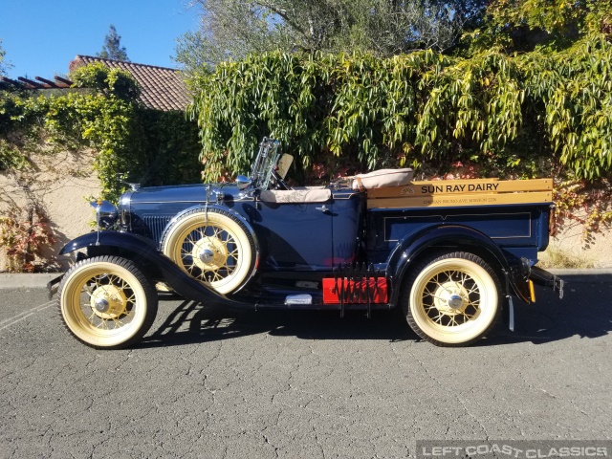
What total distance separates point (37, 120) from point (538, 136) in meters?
7.38

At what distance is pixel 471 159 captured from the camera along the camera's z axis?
24.1 feet

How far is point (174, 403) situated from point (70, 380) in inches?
36.7

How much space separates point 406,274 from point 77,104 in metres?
5.63

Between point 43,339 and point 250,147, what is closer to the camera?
point 43,339

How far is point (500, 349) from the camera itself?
4316 mm

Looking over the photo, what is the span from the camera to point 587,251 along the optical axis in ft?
24.6

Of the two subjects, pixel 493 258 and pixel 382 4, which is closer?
pixel 493 258

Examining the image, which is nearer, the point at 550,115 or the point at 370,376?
the point at 370,376

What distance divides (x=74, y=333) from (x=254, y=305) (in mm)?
1536

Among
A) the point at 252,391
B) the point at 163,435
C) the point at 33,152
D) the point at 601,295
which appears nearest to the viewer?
the point at 163,435

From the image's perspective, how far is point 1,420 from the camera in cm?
316

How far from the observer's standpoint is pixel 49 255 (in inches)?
299

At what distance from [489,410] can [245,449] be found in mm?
1592

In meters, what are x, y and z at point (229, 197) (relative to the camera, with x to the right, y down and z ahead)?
(-0.69, -0.29, 4.56)

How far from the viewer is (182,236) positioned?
4480 millimetres

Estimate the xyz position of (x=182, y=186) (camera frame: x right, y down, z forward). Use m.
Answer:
(-1.22, -0.42, 4.94)

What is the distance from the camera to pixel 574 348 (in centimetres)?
435

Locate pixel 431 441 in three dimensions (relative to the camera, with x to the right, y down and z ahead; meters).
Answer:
(0.73, 1.23, 2.92)

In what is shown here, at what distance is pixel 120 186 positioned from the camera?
25.0ft

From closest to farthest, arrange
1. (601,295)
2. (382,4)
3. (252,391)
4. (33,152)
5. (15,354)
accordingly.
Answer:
(252,391), (15,354), (601,295), (33,152), (382,4)

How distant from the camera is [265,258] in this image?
4582 millimetres

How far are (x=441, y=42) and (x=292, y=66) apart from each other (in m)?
4.72
